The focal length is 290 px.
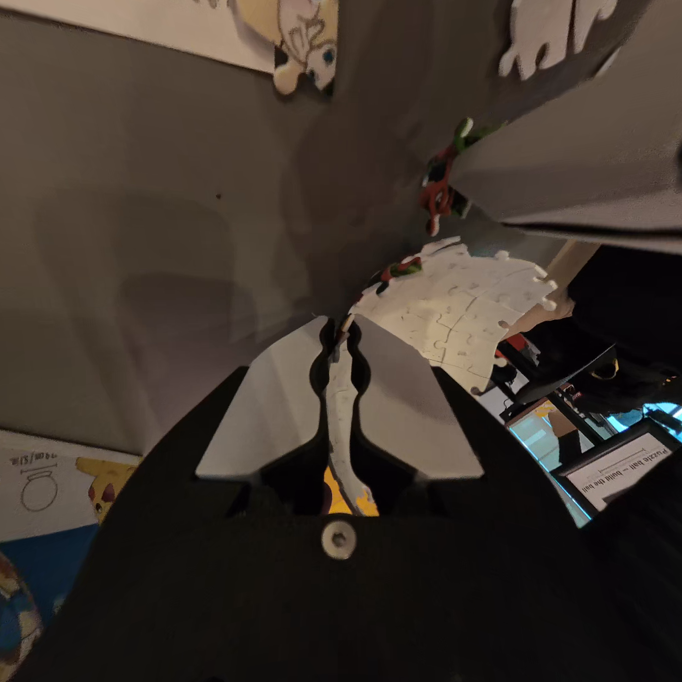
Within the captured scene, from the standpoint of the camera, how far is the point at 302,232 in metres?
0.105

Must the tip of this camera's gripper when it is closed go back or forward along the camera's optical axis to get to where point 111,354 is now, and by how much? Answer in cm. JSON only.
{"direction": "back", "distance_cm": 3.8}

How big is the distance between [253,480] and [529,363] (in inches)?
33.92

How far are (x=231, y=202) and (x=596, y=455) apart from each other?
35.42 inches

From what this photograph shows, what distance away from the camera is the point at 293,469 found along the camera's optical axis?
6.7cm

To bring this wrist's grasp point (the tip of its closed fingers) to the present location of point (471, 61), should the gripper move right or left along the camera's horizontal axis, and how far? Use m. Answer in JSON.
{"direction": "right", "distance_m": 0.040}

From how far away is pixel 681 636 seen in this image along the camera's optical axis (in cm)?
18.8

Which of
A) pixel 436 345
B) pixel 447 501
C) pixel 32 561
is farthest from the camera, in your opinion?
pixel 436 345

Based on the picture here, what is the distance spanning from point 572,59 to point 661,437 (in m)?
0.803

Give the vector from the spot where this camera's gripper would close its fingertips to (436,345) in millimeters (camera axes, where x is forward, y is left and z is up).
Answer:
(34, -59, -13)

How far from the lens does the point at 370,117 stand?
0.087 metres

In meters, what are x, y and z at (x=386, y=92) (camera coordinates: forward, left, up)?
(0.084, -0.013, 0.073)

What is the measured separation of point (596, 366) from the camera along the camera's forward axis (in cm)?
127.6

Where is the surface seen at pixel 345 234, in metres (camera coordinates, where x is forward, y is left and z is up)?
(0.116, -0.002, 0.043)

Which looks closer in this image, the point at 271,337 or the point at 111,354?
the point at 111,354

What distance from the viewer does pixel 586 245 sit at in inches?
10.81

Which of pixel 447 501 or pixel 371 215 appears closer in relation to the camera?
pixel 447 501

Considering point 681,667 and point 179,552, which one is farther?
point 681,667

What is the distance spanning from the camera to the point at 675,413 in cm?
282.0

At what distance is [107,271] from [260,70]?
6.7 cm

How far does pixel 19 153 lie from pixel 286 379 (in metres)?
0.076

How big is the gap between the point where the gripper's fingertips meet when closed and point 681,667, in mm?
307

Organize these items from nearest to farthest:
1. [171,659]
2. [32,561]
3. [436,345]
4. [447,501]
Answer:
[171,659], [447,501], [32,561], [436,345]

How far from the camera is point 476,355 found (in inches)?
6.92

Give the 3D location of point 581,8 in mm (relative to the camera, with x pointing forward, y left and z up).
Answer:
(90, -76, 105)

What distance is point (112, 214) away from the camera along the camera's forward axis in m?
0.073

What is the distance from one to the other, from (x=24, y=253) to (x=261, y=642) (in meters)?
0.097
